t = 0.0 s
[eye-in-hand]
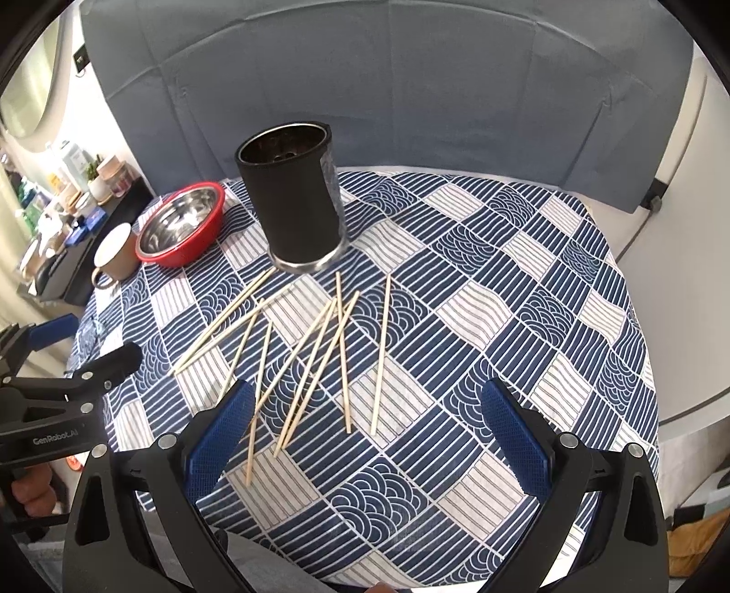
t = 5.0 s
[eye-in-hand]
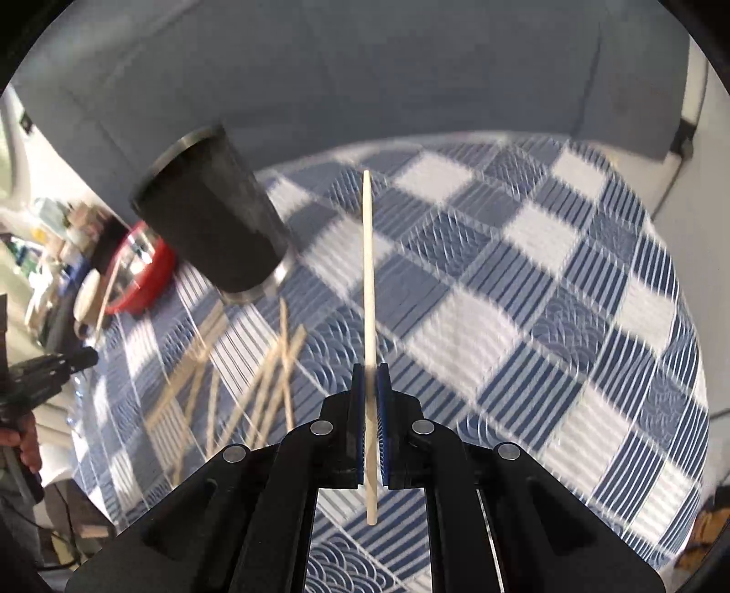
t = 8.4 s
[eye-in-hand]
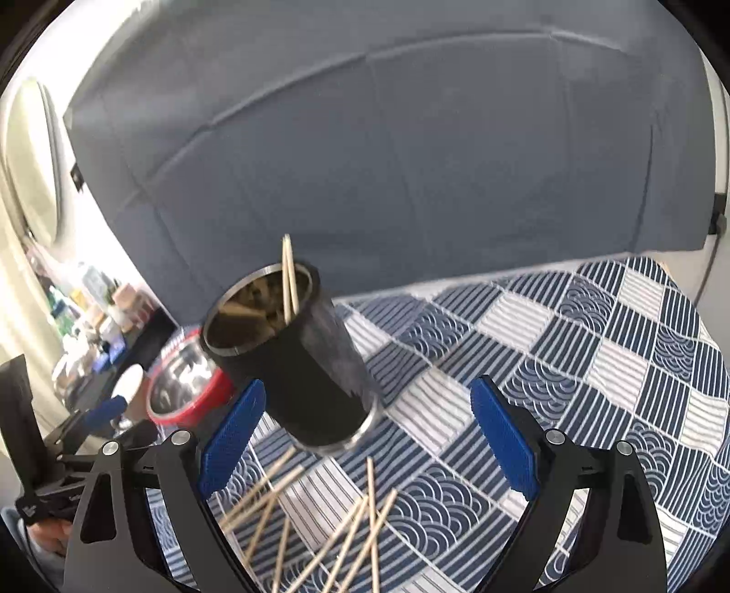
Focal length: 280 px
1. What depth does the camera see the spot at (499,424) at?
3.2 in.
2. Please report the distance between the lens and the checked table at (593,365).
8.7 in.
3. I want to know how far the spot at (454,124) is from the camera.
9.6 in.
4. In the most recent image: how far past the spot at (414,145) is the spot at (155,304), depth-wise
10.5 in.
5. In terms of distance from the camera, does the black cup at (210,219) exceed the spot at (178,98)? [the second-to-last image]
No.
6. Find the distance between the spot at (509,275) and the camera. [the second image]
9.4 in.
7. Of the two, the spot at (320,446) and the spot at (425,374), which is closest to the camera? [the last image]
The spot at (320,446).
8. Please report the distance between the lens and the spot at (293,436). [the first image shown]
10.1 in.
